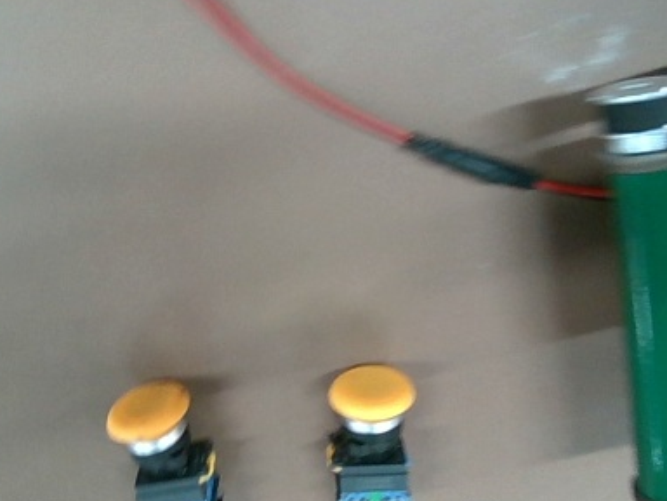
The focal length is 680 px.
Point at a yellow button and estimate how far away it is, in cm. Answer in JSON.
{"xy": [370, 394], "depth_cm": 31.0}
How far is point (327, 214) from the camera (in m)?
0.302
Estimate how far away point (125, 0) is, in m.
0.266
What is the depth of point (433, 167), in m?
0.295
